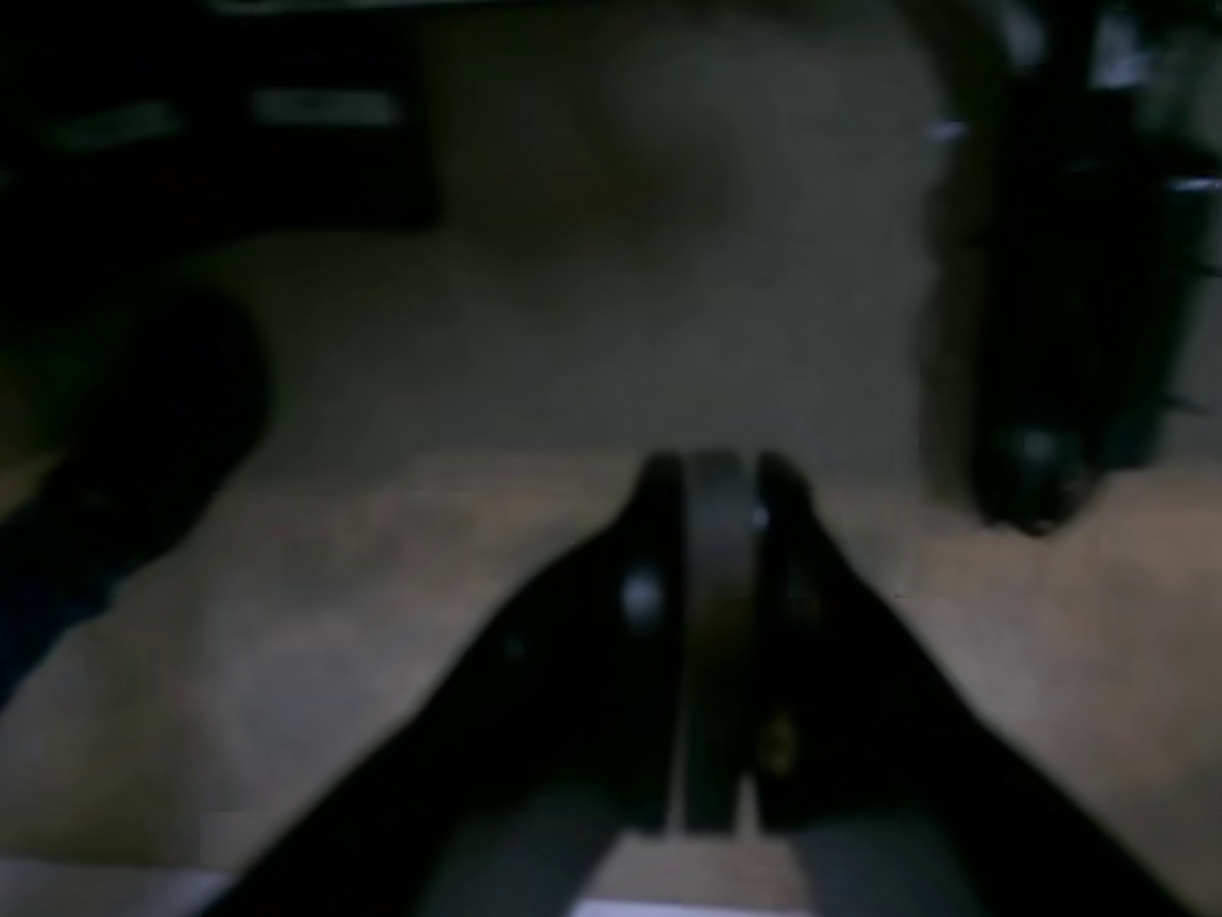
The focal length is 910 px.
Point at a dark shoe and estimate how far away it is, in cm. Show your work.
Position in the image: (172, 430)
Edge pixels: (44, 576), (251, 324)
Size in the image = √((251 − 44)² + (576 − 324)²) = 326 px
Actual size ≈ 21.0 cm
Depth = focal length × actual size ÷ size in the image = 910 × 21.0 ÷ 326 = 58.6 cm
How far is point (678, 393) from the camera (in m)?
0.631
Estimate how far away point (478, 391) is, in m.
0.642
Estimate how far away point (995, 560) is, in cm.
69.0
